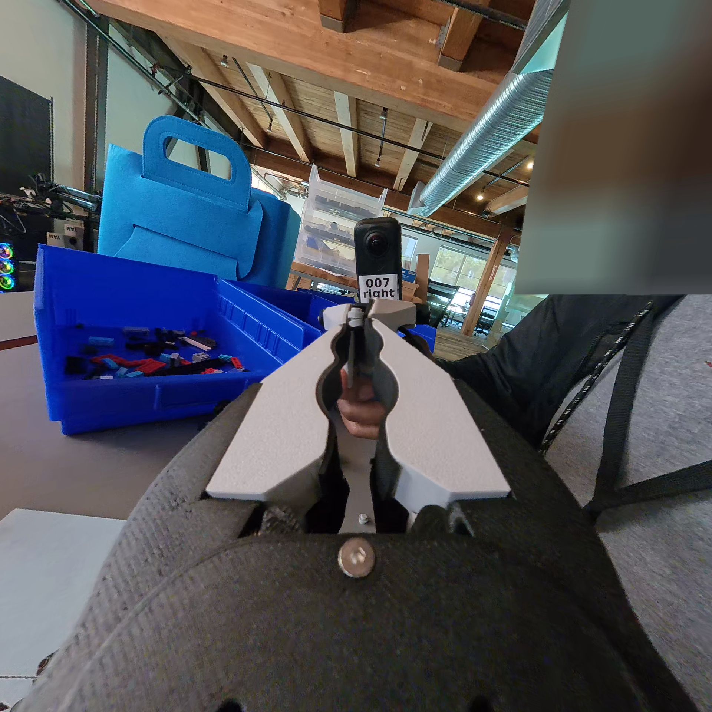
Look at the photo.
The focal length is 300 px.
Question: Distance between pixel (9,43) and pixel (504,163) please
[feet] Tell me briefly.
Answer: Approximately 19.5 ft.

Question: Distance between pixel (30,50) and pixel (293,366) please
[feet] Tell me briefly.
Answer: Approximately 17.8 ft.

Question: Distance between pixel (296,61) and pixel (409,518) please
[feet] Tell me briefly.
Answer: Approximately 14.2 ft.

Question: Between pixel (293,366) and pixel (9,43), what's closest to the camera? Answer in a sentence.
Answer: I'd say pixel (293,366).

Question: Need depth of pixel (504,163) from the camera. [feet] Answer in a sentence.
Answer: Pixel (504,163) sits about 15.3 ft away.

Question: What depth would a depth sensor at the camera report for pixel (296,61)? [feet] Answer in a sentence.
Answer: I'd say 10.2 ft.

Question: How far back from the lens is pixel (409,518)? [feet] Tell me briefly.
Answer: Estimated at 0.7 ft.

Question: Pick the nearer of pixel (311,211) and pixel (30,50). Tell me briefly.
Answer: Should be pixel (311,211).

